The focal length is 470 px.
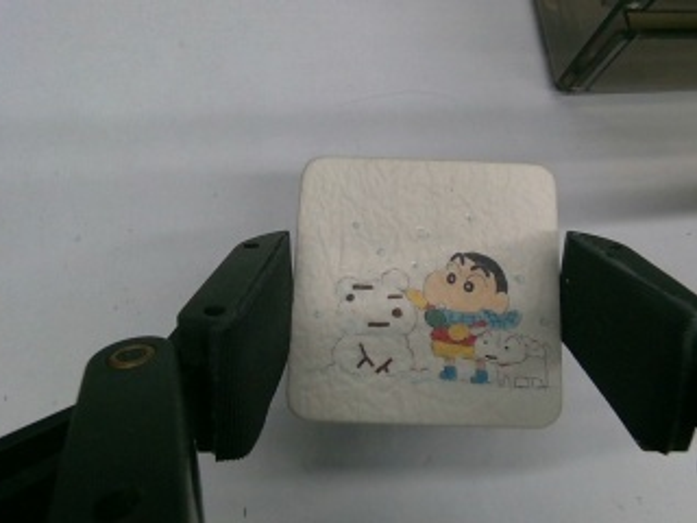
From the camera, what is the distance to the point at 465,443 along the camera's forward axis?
0.132 meters

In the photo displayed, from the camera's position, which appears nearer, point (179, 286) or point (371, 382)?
point (371, 382)

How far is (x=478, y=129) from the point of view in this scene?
15.7 centimetres

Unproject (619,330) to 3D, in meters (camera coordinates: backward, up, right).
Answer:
(-0.076, -0.012, 0.046)

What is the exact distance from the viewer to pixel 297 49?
0.161 m

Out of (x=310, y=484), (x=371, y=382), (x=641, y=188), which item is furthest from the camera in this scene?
(x=641, y=188)

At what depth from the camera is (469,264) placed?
0.091 metres

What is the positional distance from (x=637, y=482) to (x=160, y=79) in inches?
7.54

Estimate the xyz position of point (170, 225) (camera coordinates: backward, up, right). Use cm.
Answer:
(-14.4, 1.1, -5.1)

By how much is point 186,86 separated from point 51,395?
0.097m

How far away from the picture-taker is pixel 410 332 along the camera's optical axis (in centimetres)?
8.9

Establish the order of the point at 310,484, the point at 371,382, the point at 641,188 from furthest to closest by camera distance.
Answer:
the point at 641,188, the point at 310,484, the point at 371,382

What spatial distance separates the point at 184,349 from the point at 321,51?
124 millimetres

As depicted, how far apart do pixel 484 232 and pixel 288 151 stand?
8.0 cm

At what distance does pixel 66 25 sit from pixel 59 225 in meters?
0.067

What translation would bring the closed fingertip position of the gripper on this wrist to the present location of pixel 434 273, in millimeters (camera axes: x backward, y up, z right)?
(19, 0, -4)

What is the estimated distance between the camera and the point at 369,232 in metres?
0.094

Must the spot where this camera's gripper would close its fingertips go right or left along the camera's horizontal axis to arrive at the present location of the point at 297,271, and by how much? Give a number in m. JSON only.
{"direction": "left", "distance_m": 0.031}

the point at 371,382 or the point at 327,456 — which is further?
the point at 327,456

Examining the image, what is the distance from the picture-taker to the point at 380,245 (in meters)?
0.094

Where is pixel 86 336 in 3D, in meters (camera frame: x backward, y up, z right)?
(-0.135, -0.020, -0.070)

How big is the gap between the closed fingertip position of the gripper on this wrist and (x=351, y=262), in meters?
0.026

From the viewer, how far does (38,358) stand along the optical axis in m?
0.133

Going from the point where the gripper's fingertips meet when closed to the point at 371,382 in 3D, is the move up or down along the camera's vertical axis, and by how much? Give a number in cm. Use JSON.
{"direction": "down", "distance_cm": 2.0}

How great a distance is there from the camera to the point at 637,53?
0.139 metres

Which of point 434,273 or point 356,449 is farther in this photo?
point 356,449

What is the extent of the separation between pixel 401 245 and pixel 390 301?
0.45 inches
